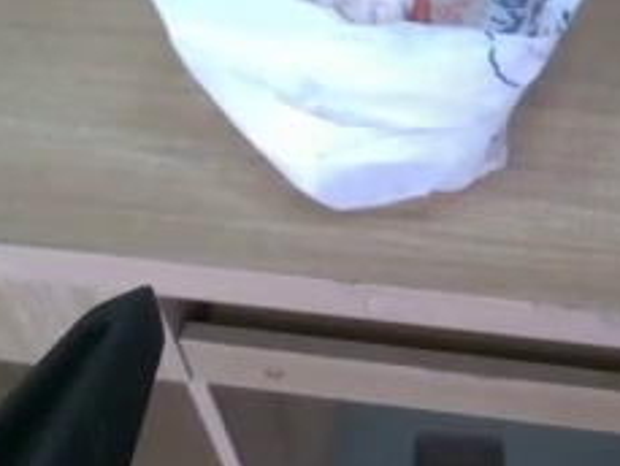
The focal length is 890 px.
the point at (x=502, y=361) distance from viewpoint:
0.493 m
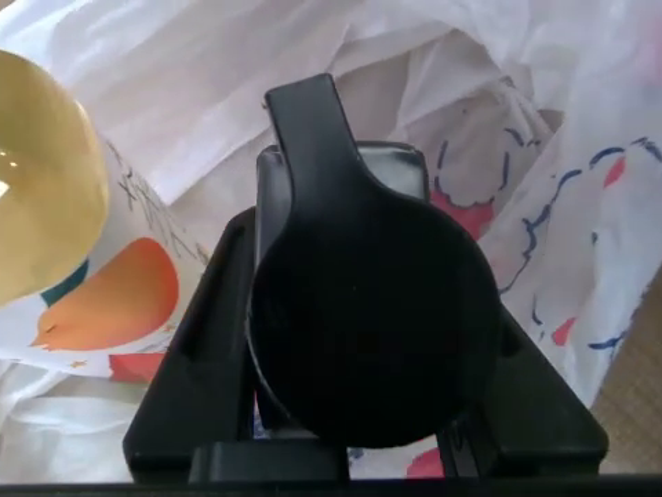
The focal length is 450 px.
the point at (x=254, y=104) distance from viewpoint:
0.235 m
